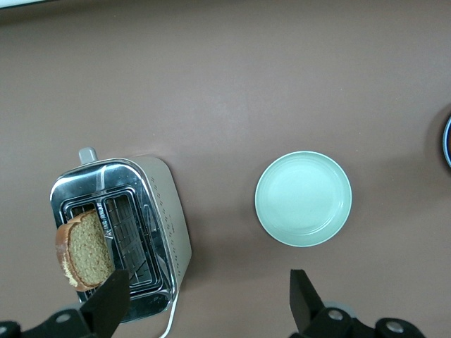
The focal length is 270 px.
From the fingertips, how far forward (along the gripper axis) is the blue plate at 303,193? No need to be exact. 41cm
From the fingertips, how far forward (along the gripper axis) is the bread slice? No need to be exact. 21cm
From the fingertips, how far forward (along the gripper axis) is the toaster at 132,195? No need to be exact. 23cm
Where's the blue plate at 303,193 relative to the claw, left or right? right
